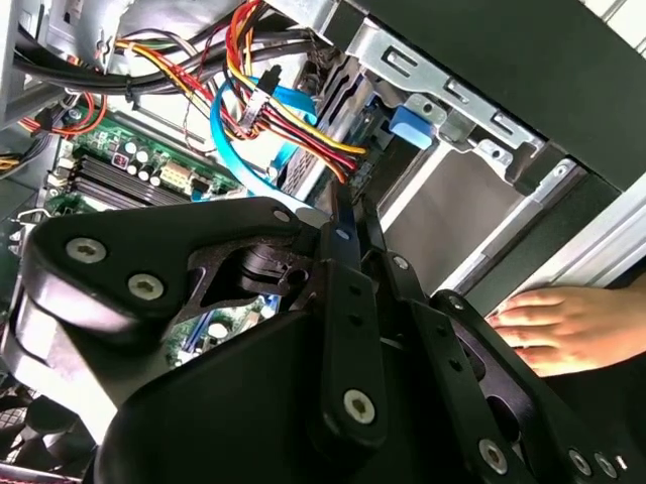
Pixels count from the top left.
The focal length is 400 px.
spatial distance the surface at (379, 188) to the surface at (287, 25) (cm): 11
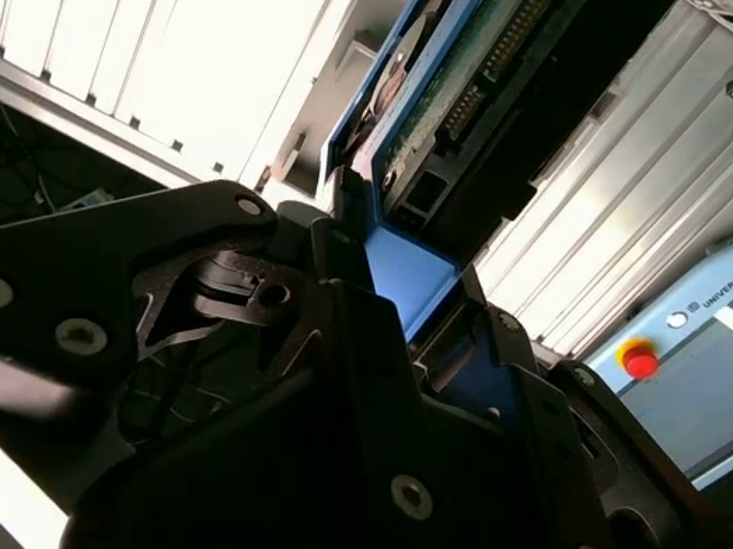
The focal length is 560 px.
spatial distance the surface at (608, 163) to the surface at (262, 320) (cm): 45
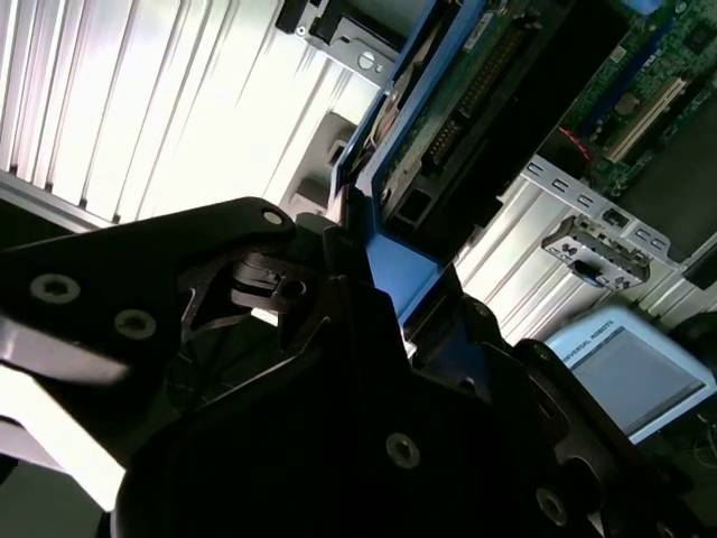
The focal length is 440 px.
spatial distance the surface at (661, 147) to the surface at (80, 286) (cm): 51
